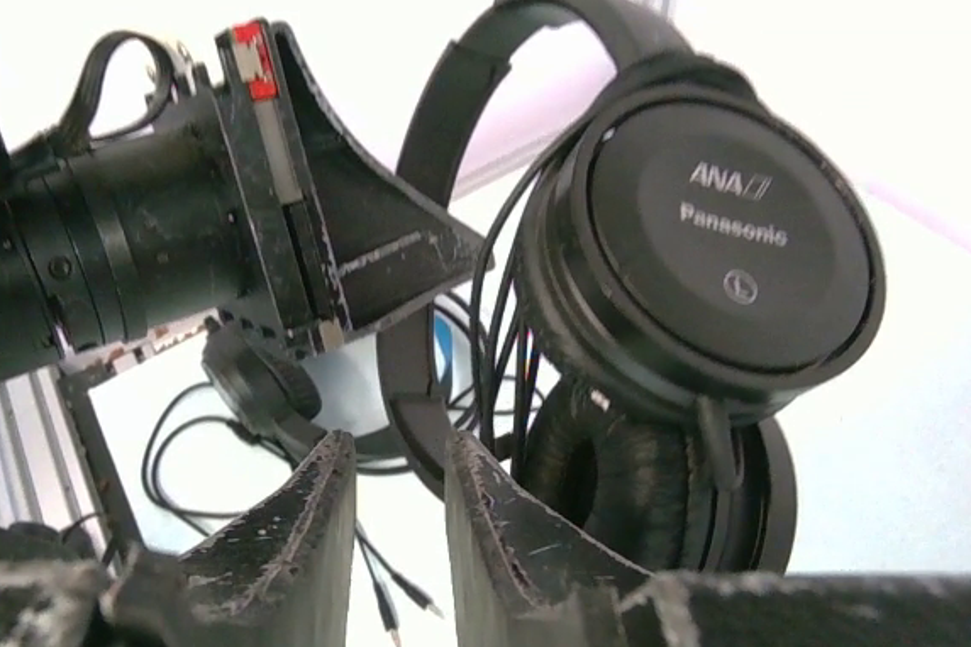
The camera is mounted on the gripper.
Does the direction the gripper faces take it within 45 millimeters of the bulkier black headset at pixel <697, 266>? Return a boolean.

False

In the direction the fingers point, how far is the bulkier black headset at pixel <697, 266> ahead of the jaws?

Around 17 millimeters forward.

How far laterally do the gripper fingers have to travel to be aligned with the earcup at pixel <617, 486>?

Approximately 46 millimeters to the right.

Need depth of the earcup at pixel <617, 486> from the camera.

154 millimeters from the camera.

